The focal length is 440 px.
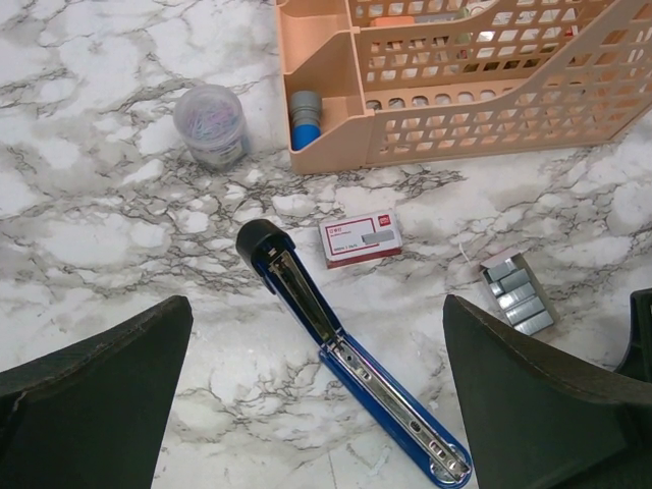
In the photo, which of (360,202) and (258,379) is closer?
(258,379)

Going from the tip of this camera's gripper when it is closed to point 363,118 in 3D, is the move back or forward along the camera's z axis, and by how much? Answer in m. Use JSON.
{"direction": "forward", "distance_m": 0.193}

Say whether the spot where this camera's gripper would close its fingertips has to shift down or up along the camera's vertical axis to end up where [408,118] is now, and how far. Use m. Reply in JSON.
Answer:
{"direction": "up", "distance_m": 0.121}

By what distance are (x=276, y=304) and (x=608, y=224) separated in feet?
1.046

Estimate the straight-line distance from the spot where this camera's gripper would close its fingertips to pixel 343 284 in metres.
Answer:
0.242

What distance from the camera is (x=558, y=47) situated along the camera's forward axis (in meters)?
0.409

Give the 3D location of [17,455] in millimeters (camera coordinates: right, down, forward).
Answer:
(-47, 32, 68)

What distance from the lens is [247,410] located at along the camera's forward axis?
35.9 cm

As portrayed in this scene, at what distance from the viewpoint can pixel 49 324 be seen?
379mm

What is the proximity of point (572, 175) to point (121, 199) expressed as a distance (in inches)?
16.94

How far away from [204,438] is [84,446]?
29.5 centimetres

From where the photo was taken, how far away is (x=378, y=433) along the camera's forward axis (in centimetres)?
35.3

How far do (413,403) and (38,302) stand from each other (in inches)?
12.95

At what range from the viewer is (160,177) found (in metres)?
0.420

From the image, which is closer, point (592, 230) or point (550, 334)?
point (550, 334)

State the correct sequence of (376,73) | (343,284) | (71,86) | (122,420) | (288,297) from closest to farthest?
(122,420)
(288,297)
(343,284)
(376,73)
(71,86)

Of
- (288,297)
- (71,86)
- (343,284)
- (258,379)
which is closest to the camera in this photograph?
(288,297)

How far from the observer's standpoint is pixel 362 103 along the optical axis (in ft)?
1.127

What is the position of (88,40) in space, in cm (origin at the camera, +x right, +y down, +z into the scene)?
(-25.0, -21.4, 46.8)

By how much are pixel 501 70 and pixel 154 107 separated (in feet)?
1.140

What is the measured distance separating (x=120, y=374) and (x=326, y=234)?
0.294 meters

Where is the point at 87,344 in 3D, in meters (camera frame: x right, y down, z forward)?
(-0.054, 0.023, 0.101)

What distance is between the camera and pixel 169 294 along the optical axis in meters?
0.387

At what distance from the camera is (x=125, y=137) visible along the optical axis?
17.04 inches

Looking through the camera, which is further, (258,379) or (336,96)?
(336,96)

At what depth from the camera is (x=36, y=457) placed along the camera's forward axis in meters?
0.072

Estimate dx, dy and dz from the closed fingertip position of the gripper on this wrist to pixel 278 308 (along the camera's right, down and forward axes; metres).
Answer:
(-0.037, 0.035, 0.234)
